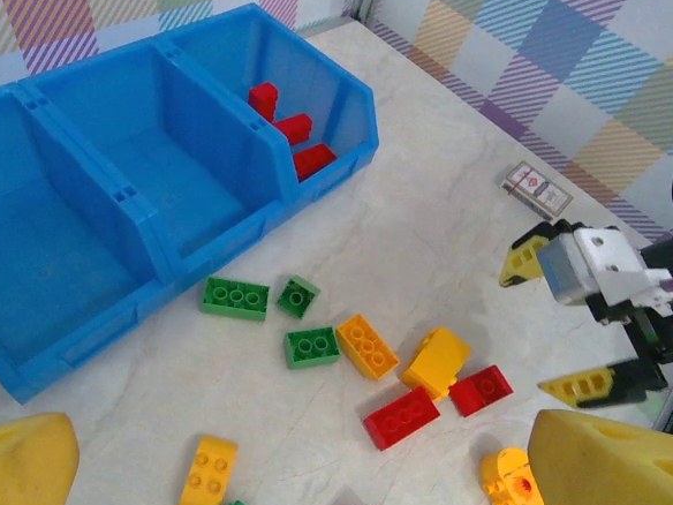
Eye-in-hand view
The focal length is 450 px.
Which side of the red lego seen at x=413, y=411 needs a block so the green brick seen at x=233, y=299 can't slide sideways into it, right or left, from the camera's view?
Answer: left
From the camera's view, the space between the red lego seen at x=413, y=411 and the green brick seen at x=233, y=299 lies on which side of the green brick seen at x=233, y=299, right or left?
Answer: right
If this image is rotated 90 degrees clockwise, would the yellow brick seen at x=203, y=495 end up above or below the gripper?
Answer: above
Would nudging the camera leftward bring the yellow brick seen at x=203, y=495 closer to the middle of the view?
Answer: yes
